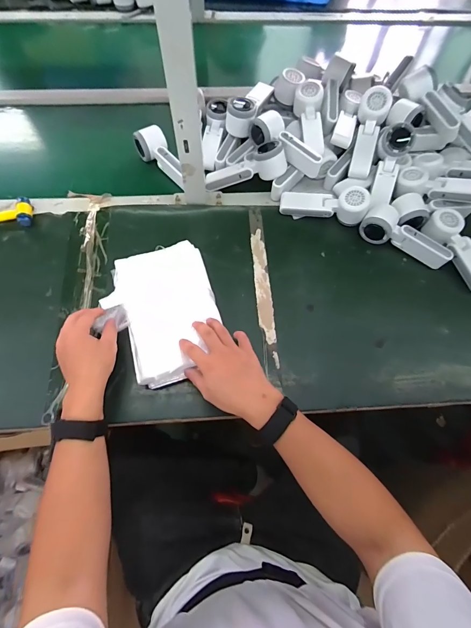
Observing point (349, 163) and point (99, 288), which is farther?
point (349, 163)

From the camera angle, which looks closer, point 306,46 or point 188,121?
point 188,121

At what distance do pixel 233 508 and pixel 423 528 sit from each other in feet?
1.386

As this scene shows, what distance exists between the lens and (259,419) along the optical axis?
15.87 inches

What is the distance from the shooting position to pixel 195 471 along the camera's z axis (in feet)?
2.594

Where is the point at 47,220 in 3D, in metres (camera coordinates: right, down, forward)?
(-0.366, -0.182, 0.621)

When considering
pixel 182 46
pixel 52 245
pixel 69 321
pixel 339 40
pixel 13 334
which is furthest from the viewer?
pixel 339 40

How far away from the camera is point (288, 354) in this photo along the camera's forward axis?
1.752 feet

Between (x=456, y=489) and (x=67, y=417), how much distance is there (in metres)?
0.796

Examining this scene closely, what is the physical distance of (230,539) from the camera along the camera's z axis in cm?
55.7

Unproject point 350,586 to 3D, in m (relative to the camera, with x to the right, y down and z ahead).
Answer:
(0.184, 0.436, 0.510)

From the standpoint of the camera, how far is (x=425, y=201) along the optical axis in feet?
2.027

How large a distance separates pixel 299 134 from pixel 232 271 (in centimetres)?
32.9

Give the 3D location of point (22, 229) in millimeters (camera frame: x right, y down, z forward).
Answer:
(-406, -162, 609)

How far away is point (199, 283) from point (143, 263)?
101 millimetres

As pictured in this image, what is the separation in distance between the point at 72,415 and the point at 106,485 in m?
0.098

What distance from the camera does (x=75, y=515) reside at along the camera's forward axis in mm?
359

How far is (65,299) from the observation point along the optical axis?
22.23 inches

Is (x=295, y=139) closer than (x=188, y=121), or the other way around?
(x=188, y=121)

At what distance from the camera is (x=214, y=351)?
0.454 metres

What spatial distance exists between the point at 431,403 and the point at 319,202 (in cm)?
40.4

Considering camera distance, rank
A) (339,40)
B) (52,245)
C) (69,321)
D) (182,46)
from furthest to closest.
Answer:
1. (339,40)
2. (52,245)
3. (69,321)
4. (182,46)

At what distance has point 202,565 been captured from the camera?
50.8cm
